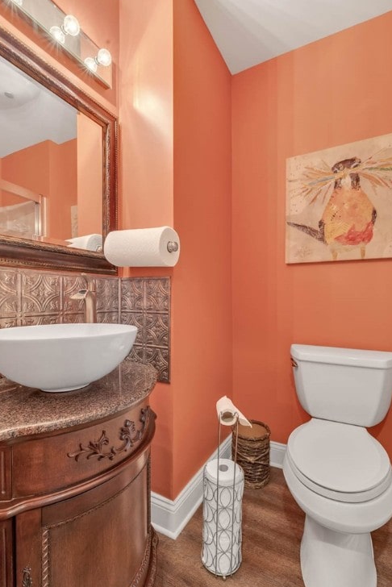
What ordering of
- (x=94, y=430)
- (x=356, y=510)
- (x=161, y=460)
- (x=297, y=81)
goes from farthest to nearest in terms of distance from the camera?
1. (x=297, y=81)
2. (x=161, y=460)
3. (x=356, y=510)
4. (x=94, y=430)

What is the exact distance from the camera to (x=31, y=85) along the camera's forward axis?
108cm

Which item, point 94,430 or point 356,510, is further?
point 356,510

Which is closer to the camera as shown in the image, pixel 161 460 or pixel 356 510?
pixel 356 510

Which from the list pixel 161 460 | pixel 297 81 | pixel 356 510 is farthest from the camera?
pixel 297 81

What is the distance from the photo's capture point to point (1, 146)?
98cm

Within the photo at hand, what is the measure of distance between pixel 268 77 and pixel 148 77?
2.79ft

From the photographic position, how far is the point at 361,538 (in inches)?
39.1

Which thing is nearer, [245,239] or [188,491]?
[188,491]

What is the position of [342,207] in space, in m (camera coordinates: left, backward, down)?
(-0.80, -1.54, -0.47)

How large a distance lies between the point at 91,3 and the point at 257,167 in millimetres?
1122

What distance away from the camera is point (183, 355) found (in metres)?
1.33

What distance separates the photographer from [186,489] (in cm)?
136

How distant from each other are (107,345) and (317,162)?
5.07 ft

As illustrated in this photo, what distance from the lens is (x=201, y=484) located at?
147cm

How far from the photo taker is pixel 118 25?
146 cm

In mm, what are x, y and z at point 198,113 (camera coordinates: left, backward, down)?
(-11, -1488, -934)

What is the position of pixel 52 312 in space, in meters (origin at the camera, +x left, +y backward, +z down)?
(0.56, -1.12, 0.07)

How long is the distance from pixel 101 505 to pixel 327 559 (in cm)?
88

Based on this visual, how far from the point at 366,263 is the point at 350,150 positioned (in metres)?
0.62

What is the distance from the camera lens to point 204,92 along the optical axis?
1.56m

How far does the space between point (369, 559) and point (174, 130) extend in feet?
6.16

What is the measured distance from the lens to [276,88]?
1738 mm
